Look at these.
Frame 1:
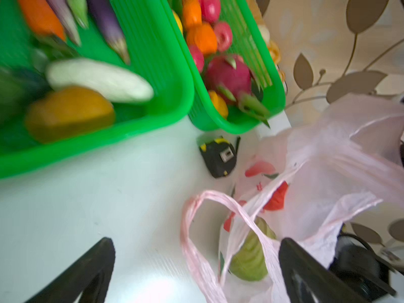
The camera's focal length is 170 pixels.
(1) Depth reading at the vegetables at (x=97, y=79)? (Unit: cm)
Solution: 21.0 centimetres
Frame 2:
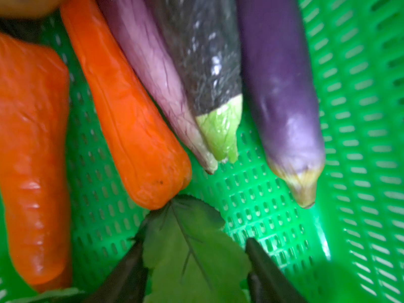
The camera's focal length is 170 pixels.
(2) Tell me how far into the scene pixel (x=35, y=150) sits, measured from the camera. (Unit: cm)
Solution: 7.9 centimetres
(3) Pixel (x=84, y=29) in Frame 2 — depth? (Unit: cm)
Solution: 8.1 centimetres
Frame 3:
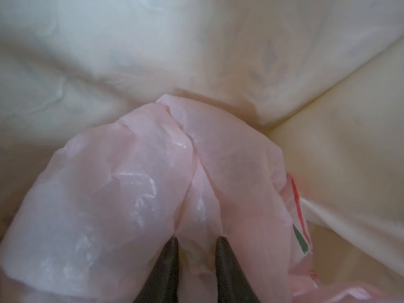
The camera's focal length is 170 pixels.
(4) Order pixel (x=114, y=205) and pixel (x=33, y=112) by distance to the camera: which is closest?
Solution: Pixel (x=114, y=205)
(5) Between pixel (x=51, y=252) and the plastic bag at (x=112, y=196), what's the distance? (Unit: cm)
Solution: 3.1 centimetres
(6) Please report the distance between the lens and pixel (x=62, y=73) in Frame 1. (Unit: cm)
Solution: 19.4 centimetres
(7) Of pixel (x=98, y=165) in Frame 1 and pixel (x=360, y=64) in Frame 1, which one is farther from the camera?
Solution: Pixel (x=360, y=64) in Frame 1
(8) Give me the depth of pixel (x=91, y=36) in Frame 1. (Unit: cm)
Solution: 26.0 centimetres
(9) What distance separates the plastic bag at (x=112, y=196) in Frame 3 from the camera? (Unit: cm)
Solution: 8.1 centimetres
